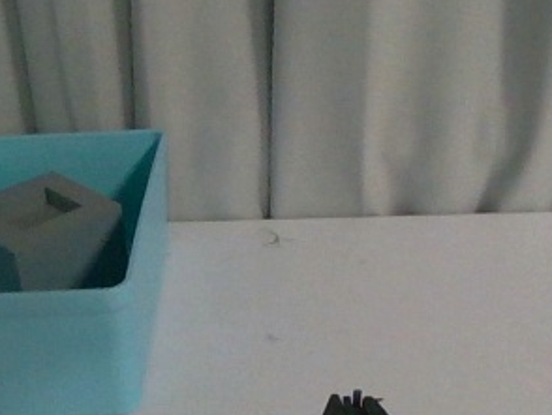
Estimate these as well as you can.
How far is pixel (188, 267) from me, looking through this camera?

About 62.8 cm.

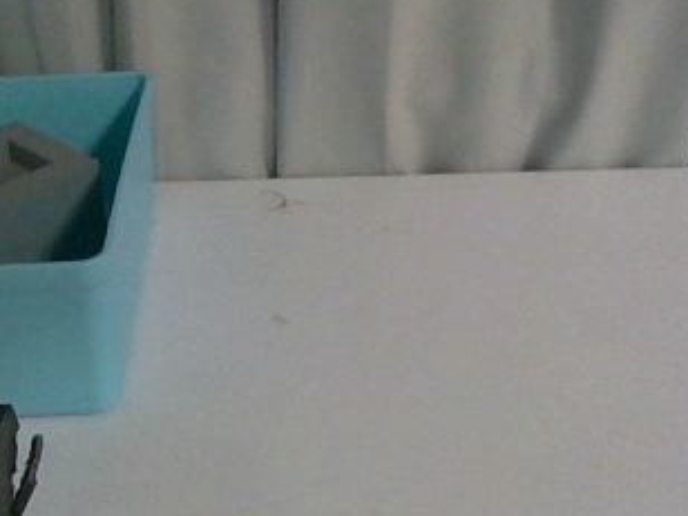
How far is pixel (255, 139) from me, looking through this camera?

About 67.5 cm.

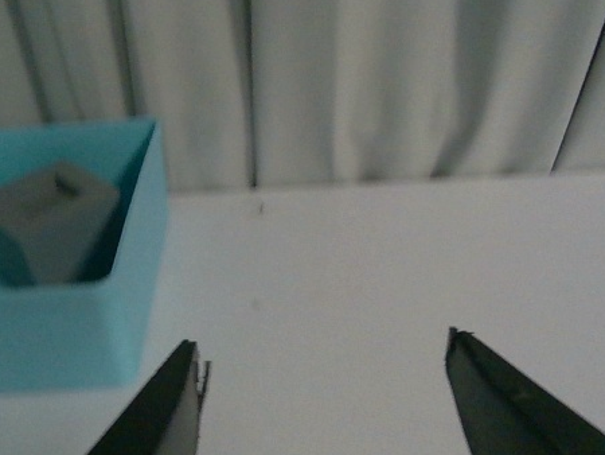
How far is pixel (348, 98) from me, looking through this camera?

About 52.2 cm.

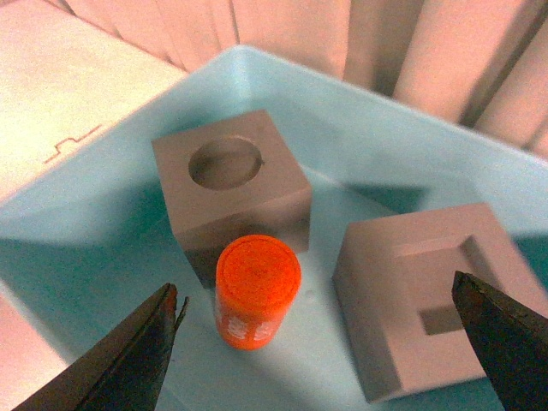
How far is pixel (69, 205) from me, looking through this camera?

About 22.6 cm.

